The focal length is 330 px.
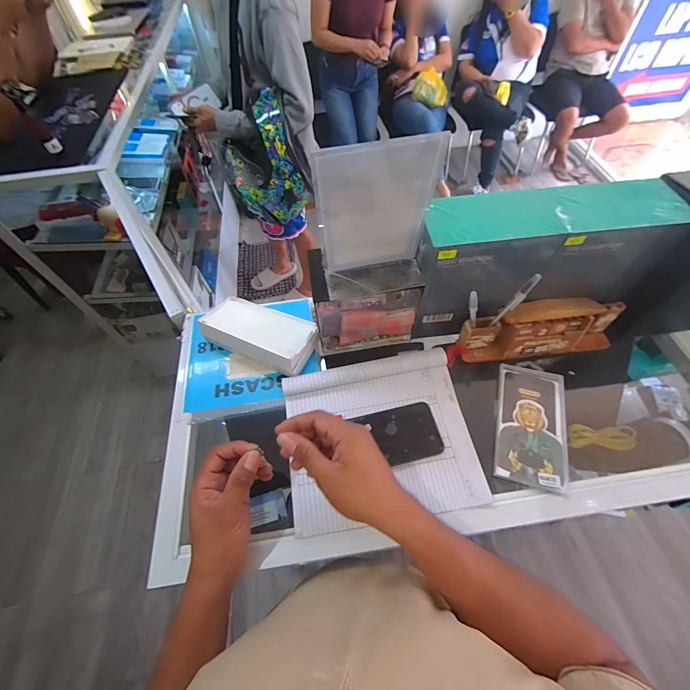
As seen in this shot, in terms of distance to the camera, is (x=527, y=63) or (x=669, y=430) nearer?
(x=669, y=430)

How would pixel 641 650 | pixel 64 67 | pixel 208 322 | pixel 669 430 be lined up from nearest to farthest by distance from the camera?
1. pixel 208 322
2. pixel 669 430
3. pixel 641 650
4. pixel 64 67

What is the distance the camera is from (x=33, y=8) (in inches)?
34.24

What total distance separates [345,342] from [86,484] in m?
1.454

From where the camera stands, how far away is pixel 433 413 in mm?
471

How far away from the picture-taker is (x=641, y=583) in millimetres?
1182

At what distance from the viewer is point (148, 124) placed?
4.594 ft

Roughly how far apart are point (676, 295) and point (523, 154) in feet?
7.928

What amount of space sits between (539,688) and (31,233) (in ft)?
5.032

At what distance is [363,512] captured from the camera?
297 mm

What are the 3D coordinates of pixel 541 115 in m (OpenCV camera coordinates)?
(1.272, -1.483, 2.124)

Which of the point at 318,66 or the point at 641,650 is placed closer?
the point at 641,650

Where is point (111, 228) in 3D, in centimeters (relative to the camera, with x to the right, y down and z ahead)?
(-71.3, -35.7, 100.6)

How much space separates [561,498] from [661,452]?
382mm

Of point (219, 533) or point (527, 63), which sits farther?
point (527, 63)

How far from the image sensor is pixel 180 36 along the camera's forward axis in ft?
5.631

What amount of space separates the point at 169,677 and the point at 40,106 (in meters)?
1.520

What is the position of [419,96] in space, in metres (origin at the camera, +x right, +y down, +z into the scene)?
(0.431, -1.439, 1.903)

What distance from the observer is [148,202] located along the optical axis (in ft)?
3.664

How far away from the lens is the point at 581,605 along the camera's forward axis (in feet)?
3.727

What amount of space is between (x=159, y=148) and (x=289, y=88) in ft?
2.308

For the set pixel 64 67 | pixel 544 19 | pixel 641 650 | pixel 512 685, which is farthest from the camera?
pixel 544 19

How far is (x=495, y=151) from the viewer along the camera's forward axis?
2.168 meters
